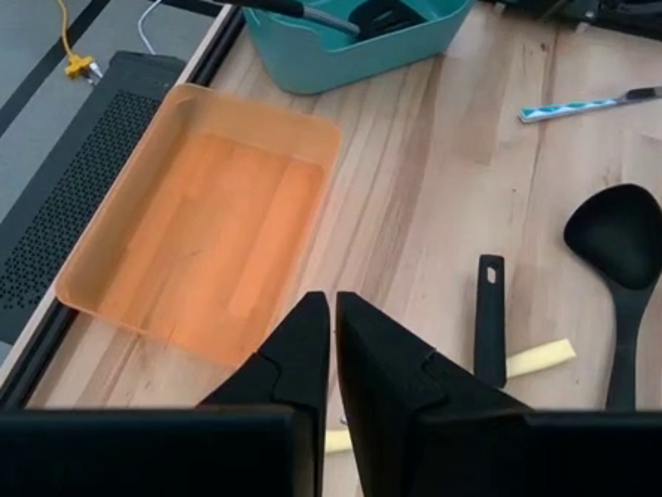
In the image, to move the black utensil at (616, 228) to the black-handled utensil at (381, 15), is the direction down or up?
up
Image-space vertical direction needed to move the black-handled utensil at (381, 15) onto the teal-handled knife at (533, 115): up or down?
down
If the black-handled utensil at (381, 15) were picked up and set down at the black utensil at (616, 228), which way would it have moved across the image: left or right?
right
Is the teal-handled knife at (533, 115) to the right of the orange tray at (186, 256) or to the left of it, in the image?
right
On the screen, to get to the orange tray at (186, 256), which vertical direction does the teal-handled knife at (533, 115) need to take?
down
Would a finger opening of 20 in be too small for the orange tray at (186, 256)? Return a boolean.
false
